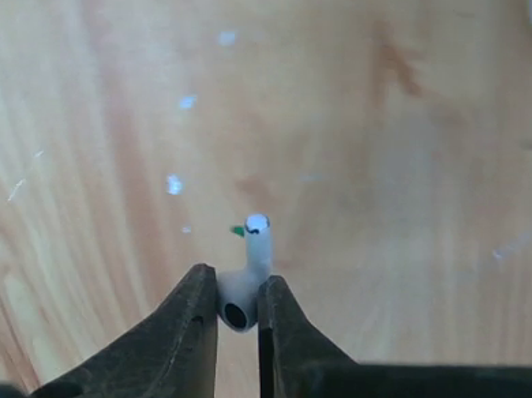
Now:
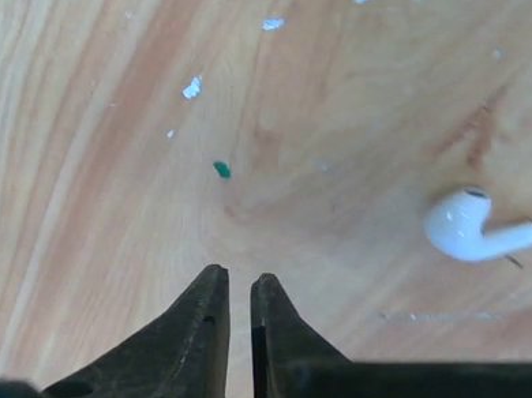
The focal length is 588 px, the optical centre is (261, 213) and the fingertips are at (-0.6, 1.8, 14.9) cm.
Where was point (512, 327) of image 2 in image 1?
out of view
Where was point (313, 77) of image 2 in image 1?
[241, 117]
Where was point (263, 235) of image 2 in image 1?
[314, 265]
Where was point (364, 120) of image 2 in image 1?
[305, 120]
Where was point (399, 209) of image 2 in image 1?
[392, 166]
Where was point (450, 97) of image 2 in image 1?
[349, 56]
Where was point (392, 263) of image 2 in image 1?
[432, 214]
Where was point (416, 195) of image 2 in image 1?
[395, 146]
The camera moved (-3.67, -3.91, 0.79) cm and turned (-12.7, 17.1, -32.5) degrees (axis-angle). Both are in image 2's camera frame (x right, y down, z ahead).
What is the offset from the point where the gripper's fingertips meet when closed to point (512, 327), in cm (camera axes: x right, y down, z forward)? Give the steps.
Match in image 1: out of view, so can't triangulate
Estimated depth ≈ 18.6 cm
Right of the camera = (x - centre x) * depth / focal length = (512 - 261) * 18.6 / 588 = 7.9 cm
Down from the camera = (y - centre y) * depth / focal length = (327 - 213) * 18.6 / 588 = 3.6 cm
Offset = (right, down, depth) - fingertips = (7.9, 3.6, 18.6) - (-0.6, 1.8, 14.9) = (8.5, 1.8, 3.7) cm
Between the fingers? no
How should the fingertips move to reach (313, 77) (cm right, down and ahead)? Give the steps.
Match in image 1: (241, 117)
Lens distortion: small
With the camera's turn undone = (241, 117) rotated by (12.7, -17.1, 32.5) degrees = (162, -72)
Parallax in x = 162 - 313 = -151 px
Pixels from centre = 162 - 261 = -99 px
Depth = (focal length * move right - pixels from centre * move ahead) / parallax = (588 * (-3.67) - (-99) * 0.79) / (-151) = (-2157.96 - (-78.21)) / (-151) = -2079.75 / (-151) = 13.8 cm
Right of the camera = (x - centre x) * depth / focal length = (313 - 261) * 13.8 / 588 = 1.2 cm
Down from the camera = (y - centre y) * depth / focal length = (77 - 213) * 13.8 / 588 = -3.2 cm
Offset = (right, down, depth) - fingertips = (1.2, -3.2, 13.8) - (-0.6, 1.8, 14.9) = (1.8, -5.0, -1.1) cm
Between the fingers? no
